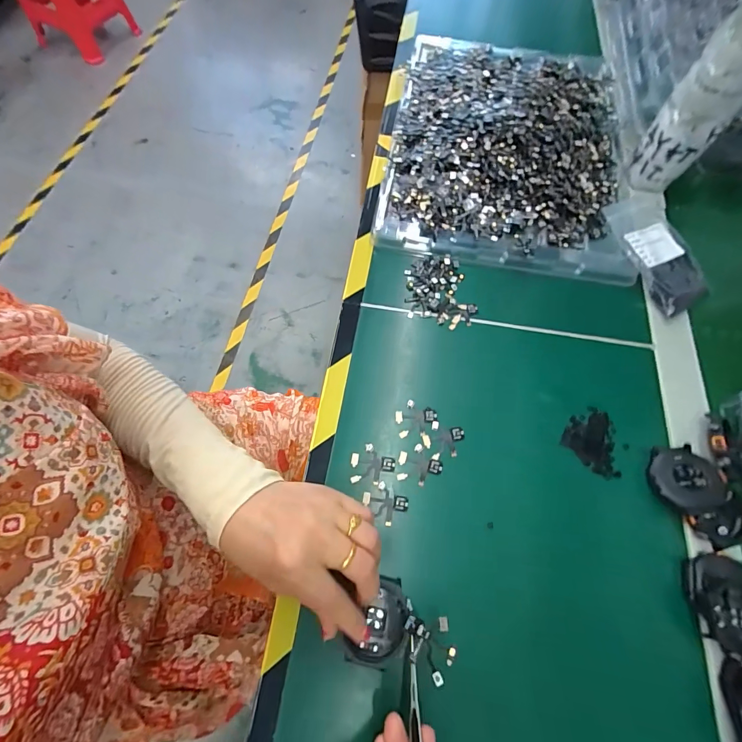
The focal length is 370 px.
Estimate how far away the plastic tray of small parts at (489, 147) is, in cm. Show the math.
Endpoints: (373, 228), (632, 264)
Real size ≈ 31.1 cm
Apparent size = sqrt((632 - 373)^2 + (264 - 228)^2) = 261 px
Distance = focal length * real size / apparent size = 370 * 31.1 / 261 = 44.1 cm
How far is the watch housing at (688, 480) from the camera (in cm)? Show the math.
Endpoints: (646, 480), (725, 480)
Real size ≈ 6.3 cm
Apparent size = 725 - 646 = 79 px
Distance = focal length * real size / apparent size = 370 * 6.3 / 79 = 29.5 cm
